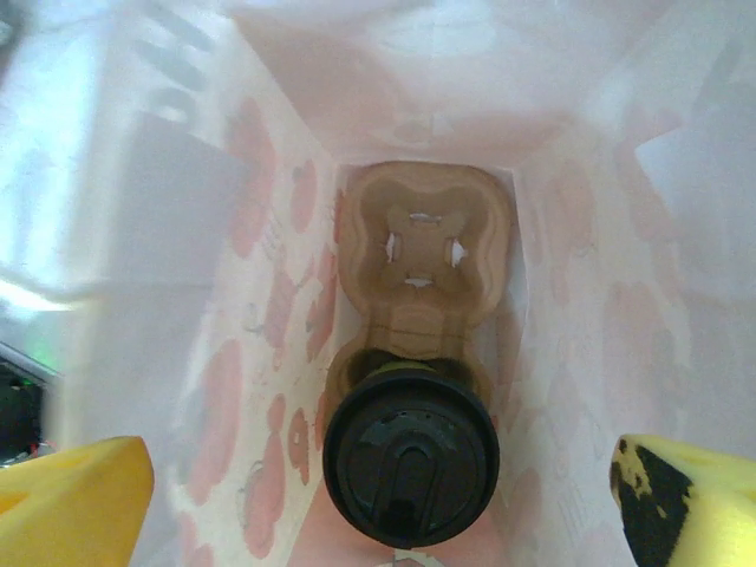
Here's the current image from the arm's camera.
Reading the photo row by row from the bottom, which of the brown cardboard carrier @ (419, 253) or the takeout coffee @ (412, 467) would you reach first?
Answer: the takeout coffee
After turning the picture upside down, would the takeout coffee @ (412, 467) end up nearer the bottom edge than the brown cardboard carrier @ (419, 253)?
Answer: no
